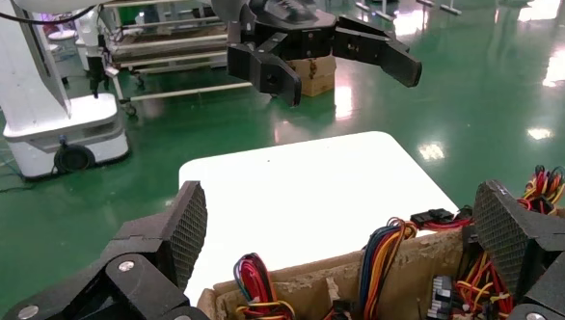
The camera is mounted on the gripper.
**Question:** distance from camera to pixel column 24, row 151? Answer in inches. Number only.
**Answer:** 82.2

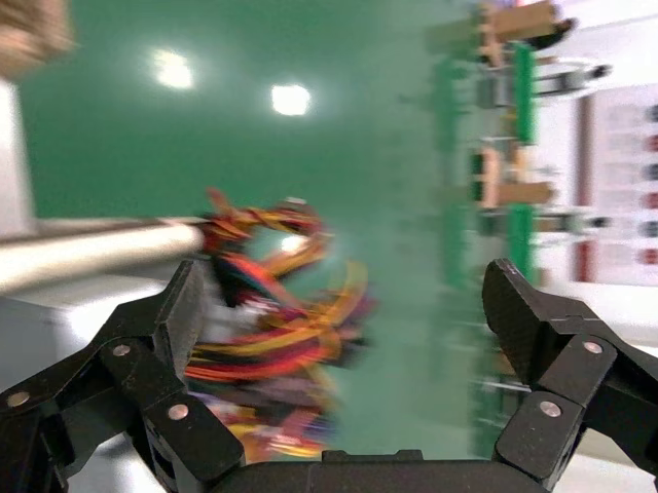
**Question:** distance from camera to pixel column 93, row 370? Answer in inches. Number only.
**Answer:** 3.8

